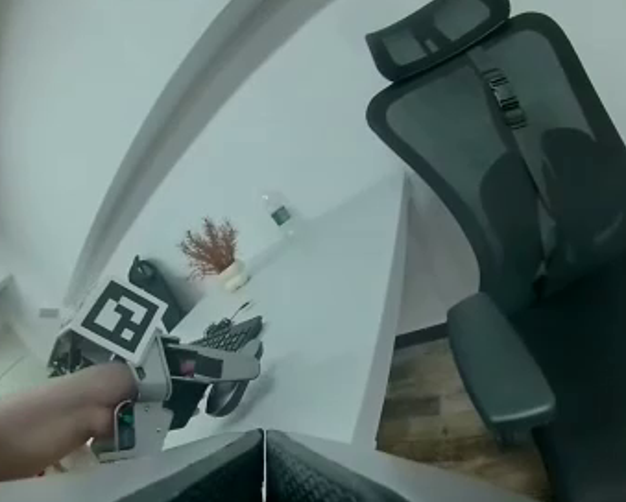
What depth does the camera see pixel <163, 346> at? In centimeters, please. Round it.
About 22 cm
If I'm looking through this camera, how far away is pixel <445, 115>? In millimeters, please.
About 585 mm
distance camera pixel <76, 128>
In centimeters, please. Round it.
About 107 cm
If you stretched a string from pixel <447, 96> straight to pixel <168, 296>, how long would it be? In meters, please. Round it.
About 1.51 m
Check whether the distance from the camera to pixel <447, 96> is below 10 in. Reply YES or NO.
NO
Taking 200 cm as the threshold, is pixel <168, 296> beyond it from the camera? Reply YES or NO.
NO
